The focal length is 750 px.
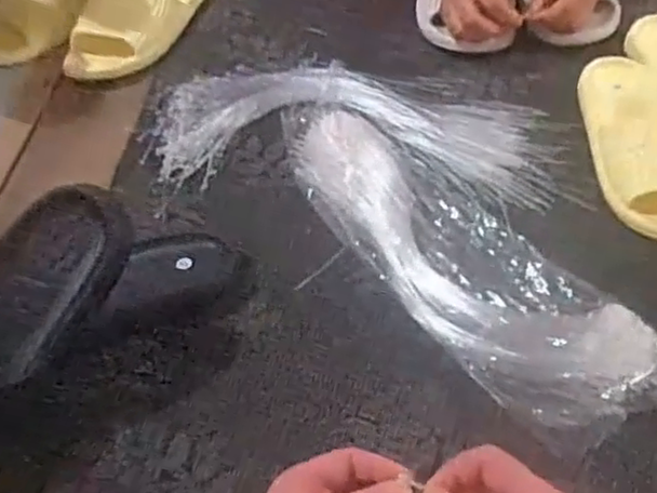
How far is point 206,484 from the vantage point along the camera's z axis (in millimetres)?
553

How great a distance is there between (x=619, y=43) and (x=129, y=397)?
0.642 m

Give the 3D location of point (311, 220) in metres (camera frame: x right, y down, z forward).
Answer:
(-0.015, -0.025, 0.709)

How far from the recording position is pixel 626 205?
0.651 meters

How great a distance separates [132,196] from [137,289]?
0.454 ft

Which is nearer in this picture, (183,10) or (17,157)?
(17,157)

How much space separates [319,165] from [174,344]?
0.224 metres

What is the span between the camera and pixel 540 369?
56.8 cm

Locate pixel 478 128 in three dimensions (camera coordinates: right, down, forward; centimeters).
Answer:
(15.4, -12.2, 76.5)

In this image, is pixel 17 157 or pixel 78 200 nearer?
pixel 78 200

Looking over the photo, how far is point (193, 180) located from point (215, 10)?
276 millimetres

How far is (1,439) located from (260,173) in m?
0.337

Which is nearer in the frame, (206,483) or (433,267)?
(206,483)

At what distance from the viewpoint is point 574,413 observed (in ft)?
1.775

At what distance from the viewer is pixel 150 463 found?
56.3 cm

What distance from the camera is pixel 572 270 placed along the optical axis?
63.0cm

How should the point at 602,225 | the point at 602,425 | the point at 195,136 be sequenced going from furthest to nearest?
the point at 195,136 → the point at 602,225 → the point at 602,425

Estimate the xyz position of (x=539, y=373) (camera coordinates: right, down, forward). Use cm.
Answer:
(16.3, 9.8, 56.7)

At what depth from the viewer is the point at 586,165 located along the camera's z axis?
718mm

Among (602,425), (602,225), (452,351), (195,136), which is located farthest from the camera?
(195,136)

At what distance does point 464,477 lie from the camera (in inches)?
16.44

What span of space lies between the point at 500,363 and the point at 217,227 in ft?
0.968

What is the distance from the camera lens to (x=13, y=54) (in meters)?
0.946
